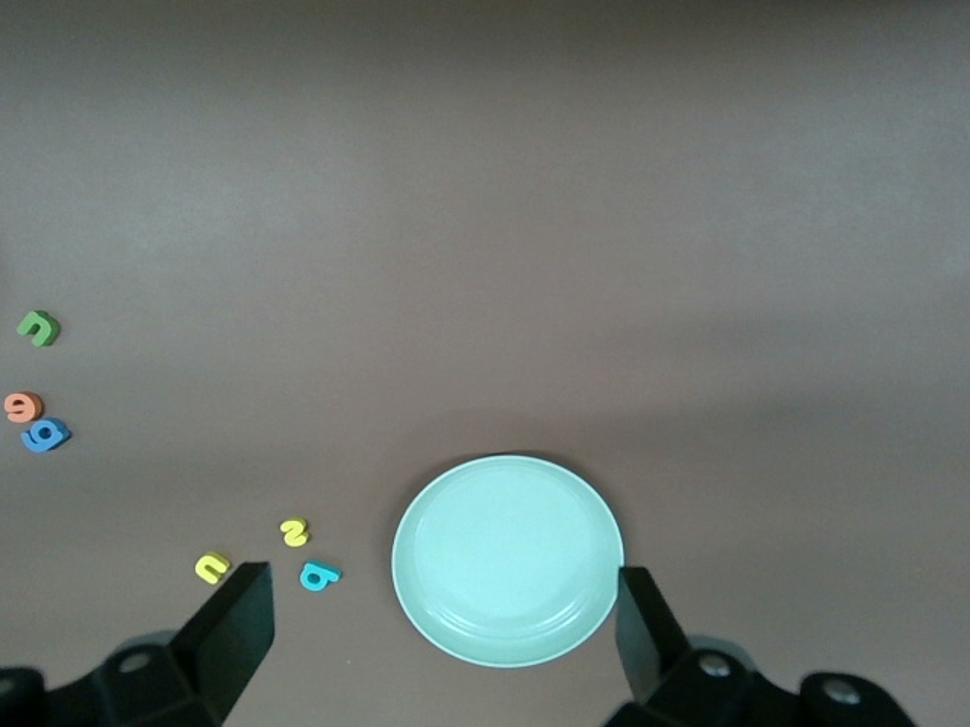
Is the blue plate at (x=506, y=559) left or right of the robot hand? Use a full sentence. Relative to my fingers, the blue plate at (x=506, y=559) is on my right.
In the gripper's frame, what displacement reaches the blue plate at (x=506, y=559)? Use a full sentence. The fingertips will meet the blue plate at (x=506, y=559) after a gripper-frame move of 3.0 cm right, 15.2 cm down and 34.0 cm forward.
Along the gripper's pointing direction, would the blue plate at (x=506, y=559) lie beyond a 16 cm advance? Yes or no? yes
